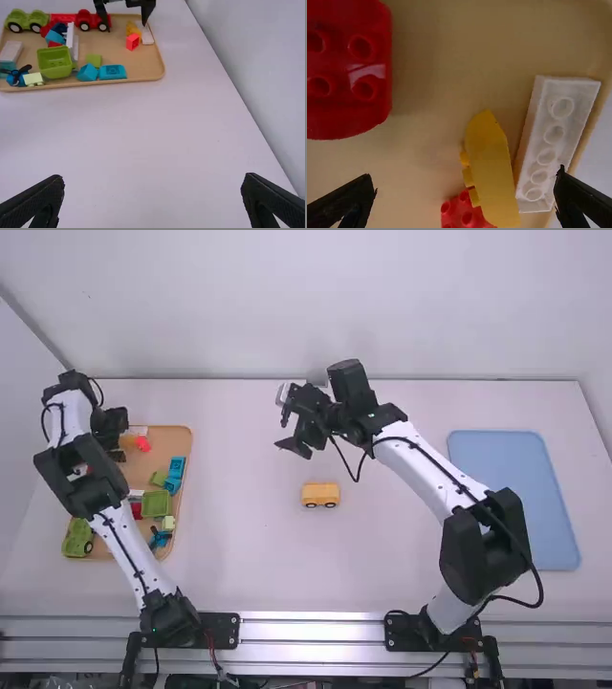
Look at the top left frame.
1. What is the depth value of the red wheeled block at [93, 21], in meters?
0.506 m
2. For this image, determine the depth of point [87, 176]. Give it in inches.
12.6 in
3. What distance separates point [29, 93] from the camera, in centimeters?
39.0 cm
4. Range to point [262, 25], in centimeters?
42.0 cm
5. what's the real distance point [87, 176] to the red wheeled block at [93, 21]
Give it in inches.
16.2 in
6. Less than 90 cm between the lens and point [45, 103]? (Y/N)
Y
